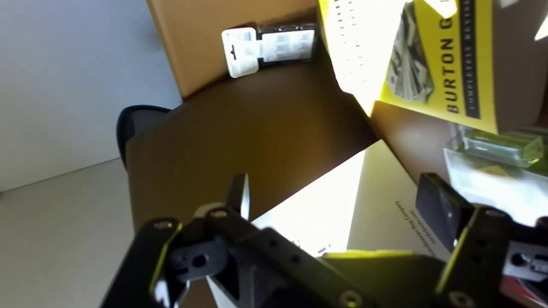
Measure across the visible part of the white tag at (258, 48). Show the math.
Physical span ≈ 16.9 cm
Edge pixels: (224, 55), (314, 37)
Span in pixels = sqrt((314 - 224)^2 + (55 - 37)^2) = 92 px
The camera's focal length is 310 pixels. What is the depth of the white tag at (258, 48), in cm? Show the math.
Depth = focal length * physical span / span in pixels = 310 * 16.9 / 92 = 56.9 cm
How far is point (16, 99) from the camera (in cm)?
186.3
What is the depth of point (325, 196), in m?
0.418
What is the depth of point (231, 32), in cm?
54.3
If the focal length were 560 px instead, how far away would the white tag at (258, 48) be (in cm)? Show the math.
Depth = focal length * physical span / span in pixels = 560 * 16.9 / 92 = 102.9 cm
